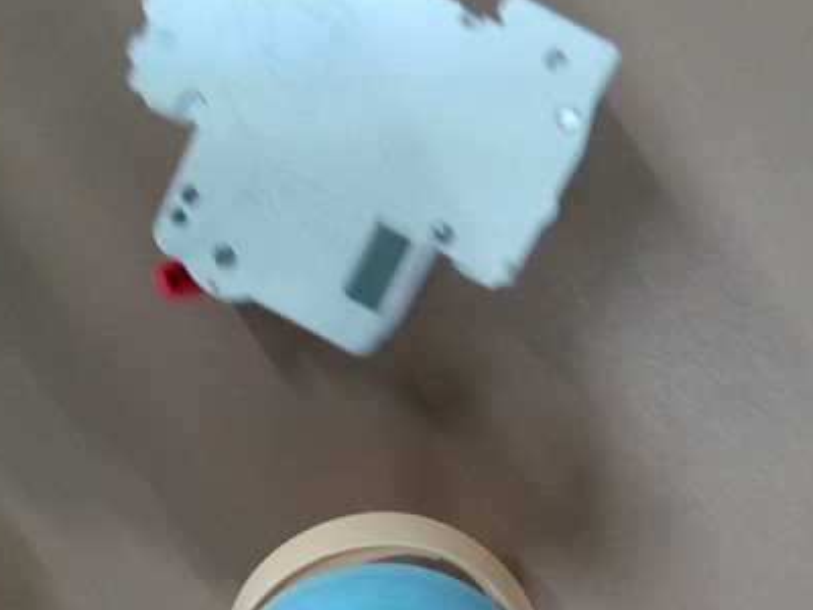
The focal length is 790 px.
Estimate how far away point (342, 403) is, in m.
0.179
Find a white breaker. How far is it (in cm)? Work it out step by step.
Position in the image: (383, 129)
Edge pixels: (136, 37), (543, 227)
Size in pixels = √((543 − 136)² + (227 − 37)²) = 449 px
Actual size ≈ 7.7 cm
Distance from the camera = focal length × actual size ÷ size in pixels = 790 × 7.7 ÷ 449 = 13.5 cm
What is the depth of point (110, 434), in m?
0.187
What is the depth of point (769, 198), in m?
0.160
